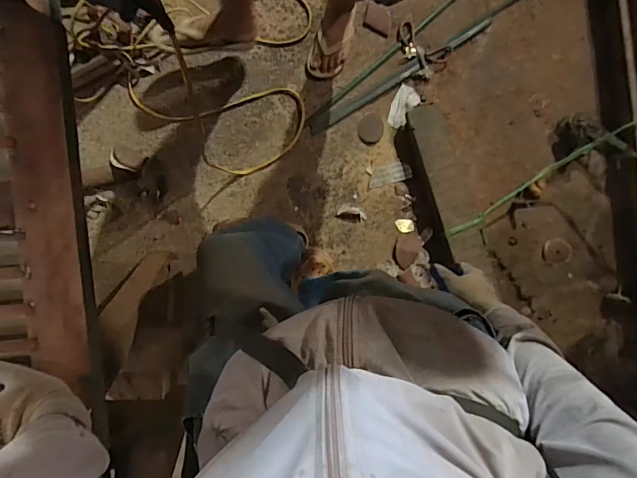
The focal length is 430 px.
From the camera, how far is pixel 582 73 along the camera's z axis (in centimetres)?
136.8

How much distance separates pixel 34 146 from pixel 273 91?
2.859 feet

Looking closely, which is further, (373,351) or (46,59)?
(46,59)

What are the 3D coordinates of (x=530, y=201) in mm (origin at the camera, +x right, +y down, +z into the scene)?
(666, -119, 1348)

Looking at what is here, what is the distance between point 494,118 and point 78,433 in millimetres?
1354

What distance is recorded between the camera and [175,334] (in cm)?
109.8

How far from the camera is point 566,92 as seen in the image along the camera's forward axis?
138.3 cm

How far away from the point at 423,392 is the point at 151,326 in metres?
0.932

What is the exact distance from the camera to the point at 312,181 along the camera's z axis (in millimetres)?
1286

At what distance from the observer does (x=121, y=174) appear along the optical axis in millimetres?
1210

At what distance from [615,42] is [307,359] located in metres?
1.538

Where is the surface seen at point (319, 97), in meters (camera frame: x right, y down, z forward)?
(0.003, -0.423, 1.287)

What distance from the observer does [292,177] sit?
1.274m

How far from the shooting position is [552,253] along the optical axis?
54.49 inches

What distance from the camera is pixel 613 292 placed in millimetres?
1412

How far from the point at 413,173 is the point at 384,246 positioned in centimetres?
23.8

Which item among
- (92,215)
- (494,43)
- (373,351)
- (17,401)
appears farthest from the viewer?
(494,43)

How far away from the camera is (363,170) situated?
131.2 centimetres

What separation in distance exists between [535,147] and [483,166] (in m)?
0.172

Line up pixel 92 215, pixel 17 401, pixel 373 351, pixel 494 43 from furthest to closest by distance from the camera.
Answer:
pixel 494 43
pixel 92 215
pixel 17 401
pixel 373 351

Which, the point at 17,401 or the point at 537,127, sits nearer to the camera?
the point at 17,401

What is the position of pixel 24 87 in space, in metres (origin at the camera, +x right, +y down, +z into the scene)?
(-0.333, -0.172, 0.487)
